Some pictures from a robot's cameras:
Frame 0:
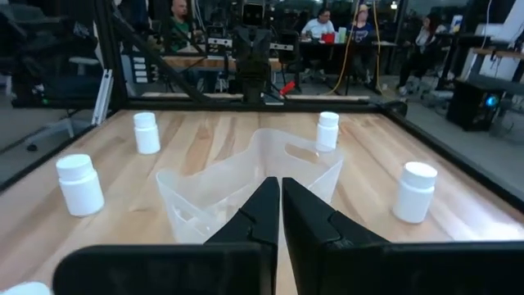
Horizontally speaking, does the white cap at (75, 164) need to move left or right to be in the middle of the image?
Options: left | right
right

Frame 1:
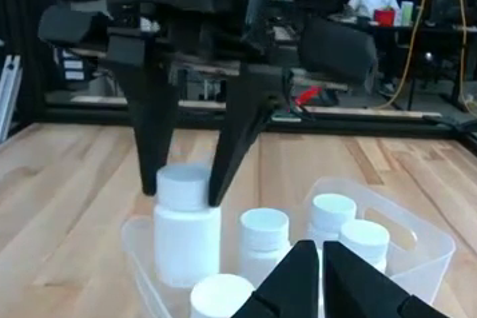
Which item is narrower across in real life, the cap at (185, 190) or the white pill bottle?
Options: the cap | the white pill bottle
the cap

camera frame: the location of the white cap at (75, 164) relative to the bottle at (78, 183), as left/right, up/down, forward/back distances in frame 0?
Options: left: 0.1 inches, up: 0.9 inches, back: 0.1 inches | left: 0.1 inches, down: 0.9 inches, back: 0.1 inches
left: 0.1 inches, up: 0.9 inches, back: 0.1 inches

